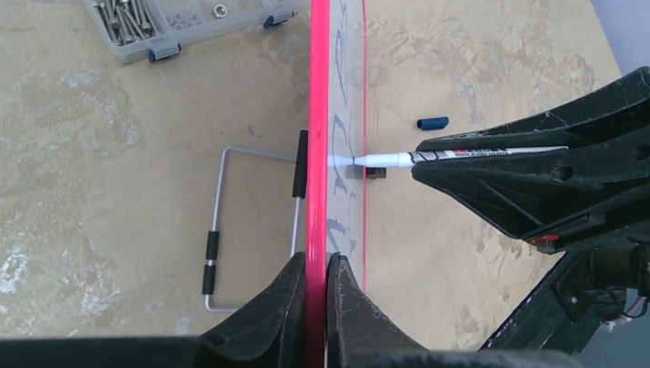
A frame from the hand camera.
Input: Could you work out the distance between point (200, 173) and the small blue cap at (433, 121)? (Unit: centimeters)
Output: 27.6
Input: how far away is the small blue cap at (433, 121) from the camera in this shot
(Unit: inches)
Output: 18.7
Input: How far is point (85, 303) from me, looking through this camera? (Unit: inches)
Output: 12.8
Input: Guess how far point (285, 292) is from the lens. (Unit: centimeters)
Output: 10.1
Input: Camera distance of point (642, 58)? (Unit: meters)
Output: 0.644
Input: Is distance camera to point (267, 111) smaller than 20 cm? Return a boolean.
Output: false
